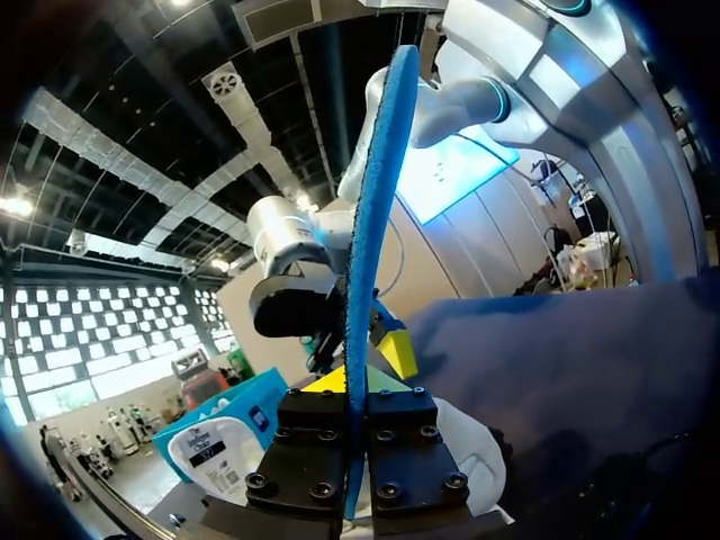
estimated depth of the spot at pixel <482, 413> - 0.2 meters
measured distance the spot at pixel <482, 413> to the spot at pixel <325, 111> - 6.7 meters
d_depth(the spot at pixel <197, 124>, the spot at pixel <188, 387>) - 0.9 meters
camera proximity the spot at pixel <495, 245> vs the spot at pixel <232, 244> - the spot at pixel <495, 245>
depth reading for the spot at pixel <325, 111> - 5.1 meters
